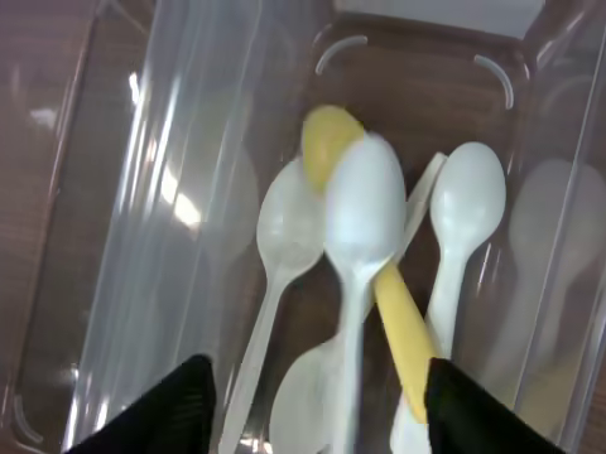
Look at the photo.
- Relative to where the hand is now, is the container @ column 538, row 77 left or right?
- right
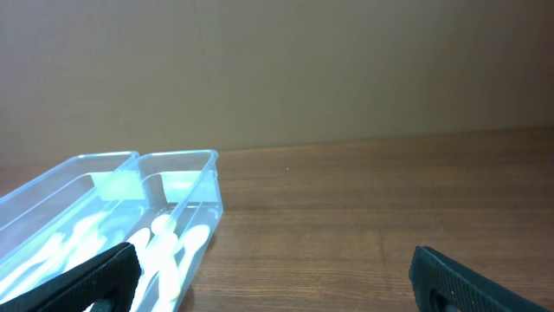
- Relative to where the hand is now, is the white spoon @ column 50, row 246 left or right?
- left
